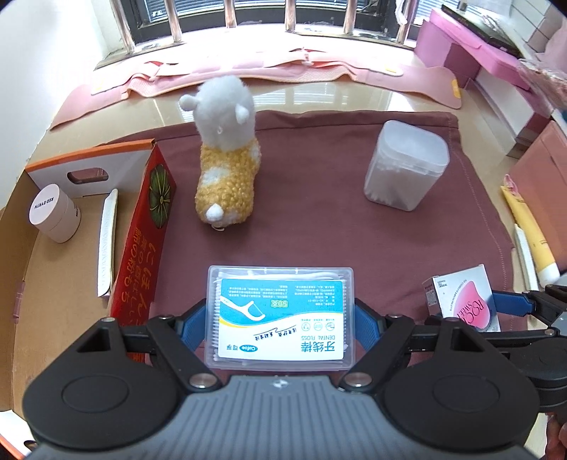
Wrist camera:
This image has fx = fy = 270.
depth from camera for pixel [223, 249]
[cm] About 24.1 cm.
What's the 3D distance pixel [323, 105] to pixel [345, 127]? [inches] I'd say 2.5 in.
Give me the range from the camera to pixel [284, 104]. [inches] Depth: 13.4 in.
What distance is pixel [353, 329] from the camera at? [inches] Somewhere near 5.2 in.
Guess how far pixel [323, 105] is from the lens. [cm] Approximately 33.8 cm.
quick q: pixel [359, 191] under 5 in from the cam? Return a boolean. false
